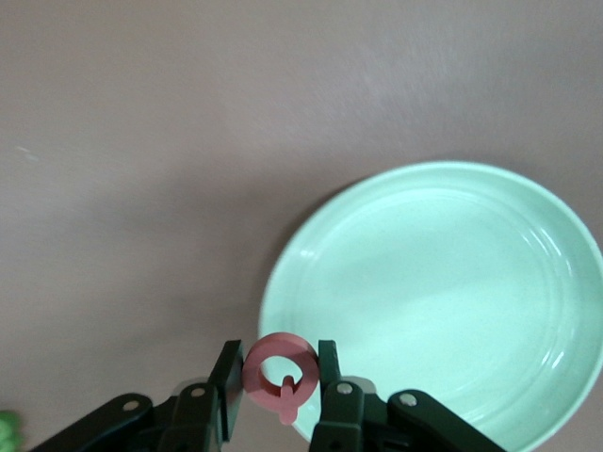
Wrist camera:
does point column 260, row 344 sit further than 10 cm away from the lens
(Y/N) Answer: Y
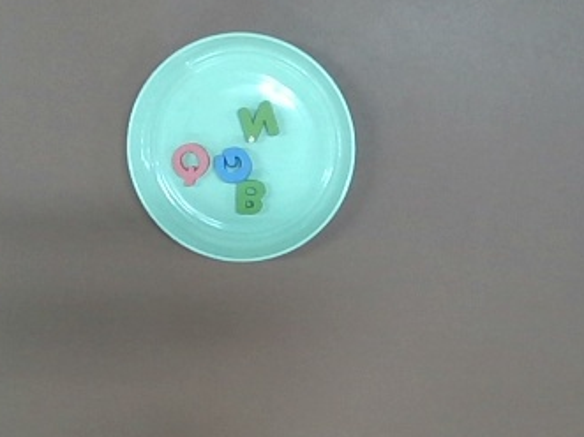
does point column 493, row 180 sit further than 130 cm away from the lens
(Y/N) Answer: N
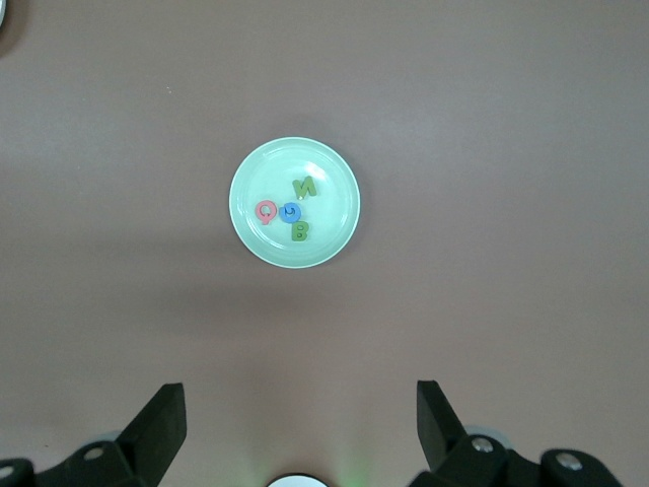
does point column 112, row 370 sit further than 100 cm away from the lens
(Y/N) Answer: N
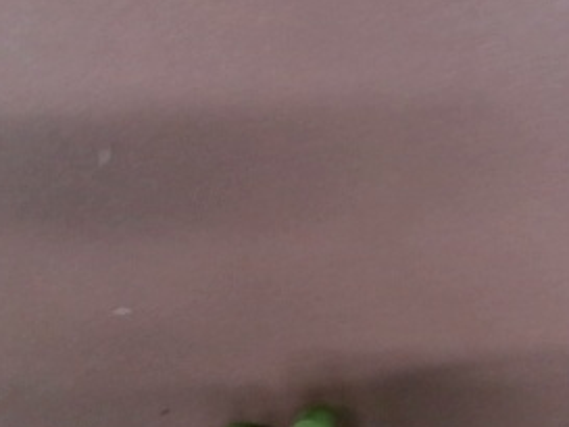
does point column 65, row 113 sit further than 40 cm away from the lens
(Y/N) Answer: N
